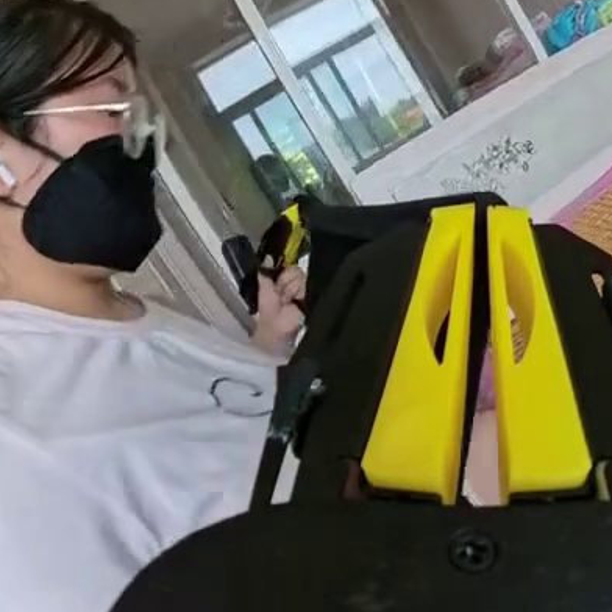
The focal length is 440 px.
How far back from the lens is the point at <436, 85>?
1.50 m
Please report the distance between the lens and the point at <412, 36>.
1.46 m
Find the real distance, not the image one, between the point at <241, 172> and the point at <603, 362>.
1.70 m
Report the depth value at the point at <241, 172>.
1.66 m
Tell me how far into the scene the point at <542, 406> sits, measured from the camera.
0.06 m
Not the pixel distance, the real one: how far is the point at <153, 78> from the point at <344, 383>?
1.79 m
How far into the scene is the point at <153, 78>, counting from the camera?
1.54 m
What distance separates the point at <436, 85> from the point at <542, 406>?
1.73 m
